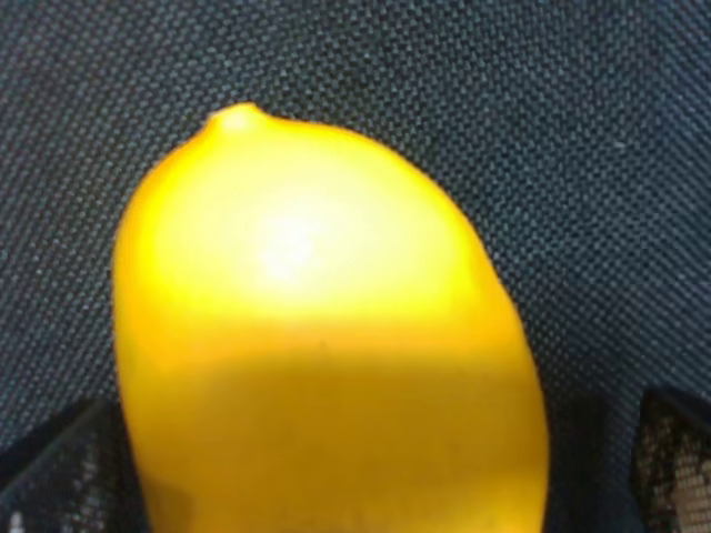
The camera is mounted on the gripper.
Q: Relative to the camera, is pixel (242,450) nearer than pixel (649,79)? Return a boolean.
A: true
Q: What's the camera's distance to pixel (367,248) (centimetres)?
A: 8.3 centimeters
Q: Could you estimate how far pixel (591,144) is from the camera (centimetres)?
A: 12.6 centimeters
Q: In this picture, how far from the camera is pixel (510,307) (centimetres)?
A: 9.6 centimeters
